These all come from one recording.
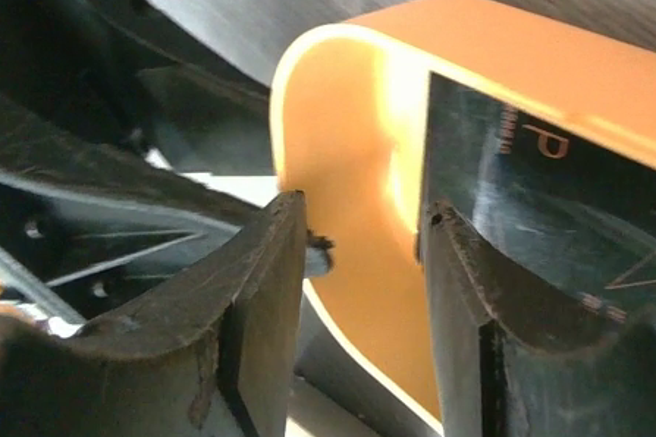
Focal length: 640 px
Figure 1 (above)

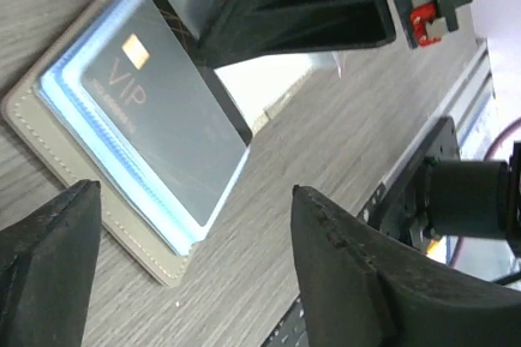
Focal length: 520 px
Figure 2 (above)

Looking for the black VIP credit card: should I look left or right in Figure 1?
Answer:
right
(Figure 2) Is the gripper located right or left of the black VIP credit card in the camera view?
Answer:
right
